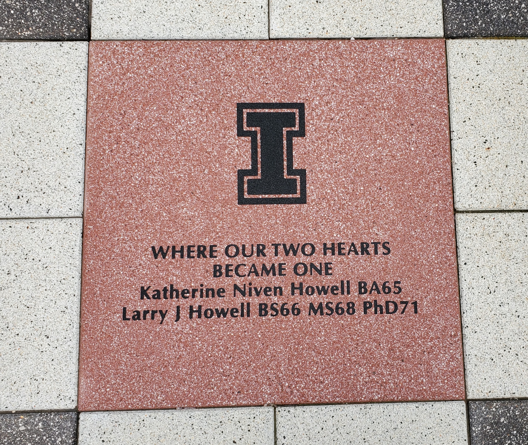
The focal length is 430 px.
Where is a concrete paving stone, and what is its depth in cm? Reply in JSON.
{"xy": [327, 189], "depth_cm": 71.2}
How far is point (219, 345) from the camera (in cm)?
68.8
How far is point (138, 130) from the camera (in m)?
0.71
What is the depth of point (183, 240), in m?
0.70
